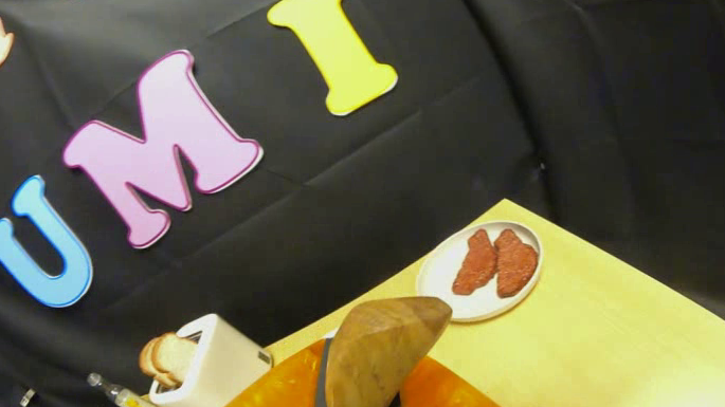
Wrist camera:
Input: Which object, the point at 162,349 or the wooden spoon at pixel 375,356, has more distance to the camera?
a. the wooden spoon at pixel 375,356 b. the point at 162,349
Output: b. the point at 162,349
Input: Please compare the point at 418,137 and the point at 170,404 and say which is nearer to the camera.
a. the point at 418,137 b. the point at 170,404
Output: b. the point at 170,404
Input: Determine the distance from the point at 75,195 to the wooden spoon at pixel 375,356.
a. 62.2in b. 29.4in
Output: b. 29.4in
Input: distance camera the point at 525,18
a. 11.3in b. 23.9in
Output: b. 23.9in
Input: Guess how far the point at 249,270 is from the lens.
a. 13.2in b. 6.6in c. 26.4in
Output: c. 26.4in
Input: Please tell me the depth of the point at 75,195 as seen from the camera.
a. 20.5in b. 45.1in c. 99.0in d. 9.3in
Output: a. 20.5in
